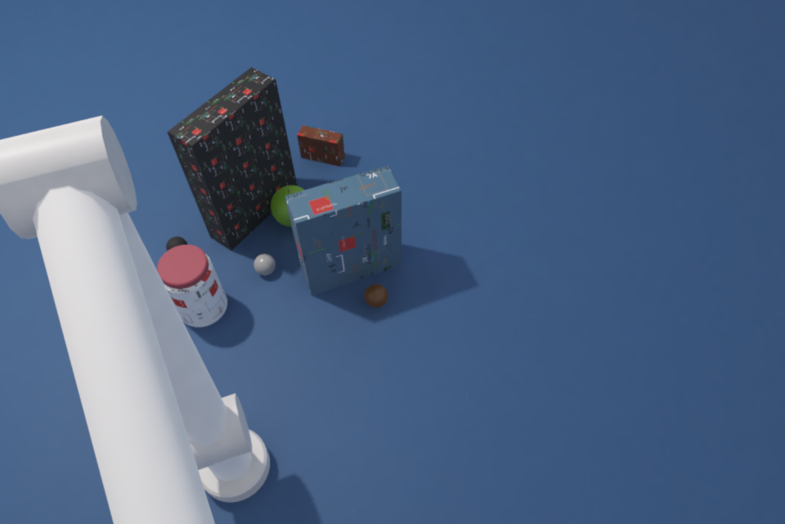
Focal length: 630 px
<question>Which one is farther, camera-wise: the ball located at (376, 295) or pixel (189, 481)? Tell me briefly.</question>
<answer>the ball located at (376, 295)</answer>
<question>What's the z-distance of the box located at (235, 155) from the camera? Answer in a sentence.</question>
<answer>The camera is 109.6 centimeters from the box located at (235, 155).</answer>
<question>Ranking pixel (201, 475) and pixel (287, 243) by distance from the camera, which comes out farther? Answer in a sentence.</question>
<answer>That would be pixel (287, 243).</answer>
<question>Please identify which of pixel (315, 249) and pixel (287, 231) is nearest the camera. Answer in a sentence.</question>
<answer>It looks like pixel (315, 249) is nearer.</answer>
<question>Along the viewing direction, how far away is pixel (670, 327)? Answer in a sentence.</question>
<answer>I'd say 111.8 centimeters.</answer>
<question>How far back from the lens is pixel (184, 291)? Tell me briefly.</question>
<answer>Looks like 103.0 centimeters.</answer>
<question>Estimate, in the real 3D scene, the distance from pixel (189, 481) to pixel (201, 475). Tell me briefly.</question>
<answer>Just about 54.9 centimeters.</answer>
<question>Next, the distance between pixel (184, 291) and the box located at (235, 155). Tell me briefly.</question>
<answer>25.0 centimeters</answer>
